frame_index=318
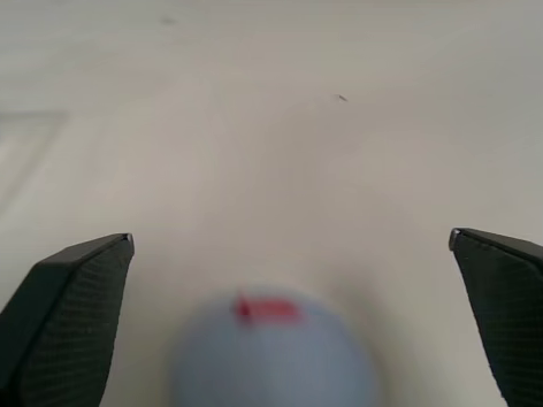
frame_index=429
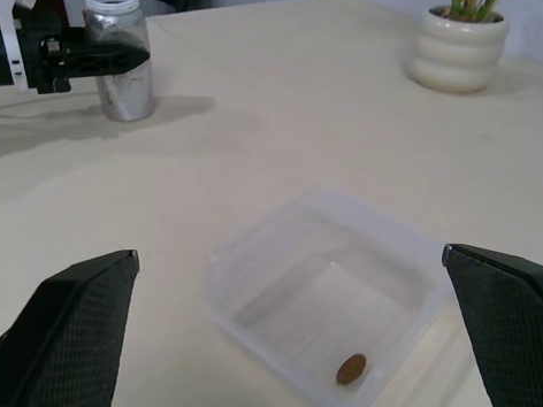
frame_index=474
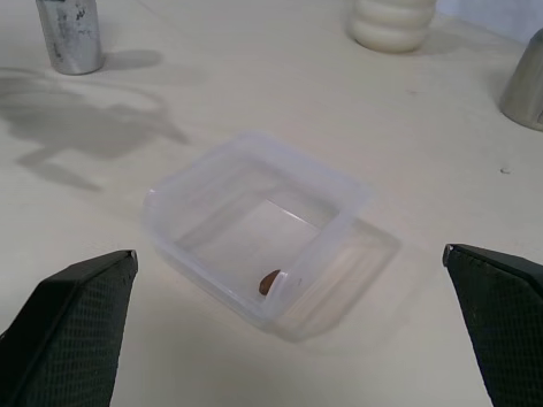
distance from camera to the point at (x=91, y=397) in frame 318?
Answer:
approximately 2.9 inches
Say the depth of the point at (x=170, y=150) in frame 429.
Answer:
approximately 16.4 inches
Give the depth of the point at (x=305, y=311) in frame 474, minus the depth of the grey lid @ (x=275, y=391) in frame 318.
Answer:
6.2 inches
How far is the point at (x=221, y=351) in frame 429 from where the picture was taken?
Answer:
approximately 9.7 inches
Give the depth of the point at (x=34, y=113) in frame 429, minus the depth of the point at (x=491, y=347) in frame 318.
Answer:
15.0 inches
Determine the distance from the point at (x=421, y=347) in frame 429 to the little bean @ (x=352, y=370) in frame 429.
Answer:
approximately 1.9 inches
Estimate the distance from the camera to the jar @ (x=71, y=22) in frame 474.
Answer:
approximately 16.6 inches
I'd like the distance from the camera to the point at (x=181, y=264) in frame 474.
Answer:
approximately 11.0 inches
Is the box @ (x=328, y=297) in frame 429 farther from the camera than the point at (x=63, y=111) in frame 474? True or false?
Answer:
false
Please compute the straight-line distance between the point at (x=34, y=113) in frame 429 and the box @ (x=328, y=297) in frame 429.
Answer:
approximately 14.6 inches
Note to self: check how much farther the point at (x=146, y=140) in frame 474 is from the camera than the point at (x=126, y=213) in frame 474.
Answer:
approximately 2.7 inches
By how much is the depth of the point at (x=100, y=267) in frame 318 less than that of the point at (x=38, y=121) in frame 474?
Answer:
12.4 inches
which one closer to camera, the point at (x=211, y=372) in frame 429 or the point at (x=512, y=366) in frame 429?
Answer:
the point at (x=512, y=366) in frame 429
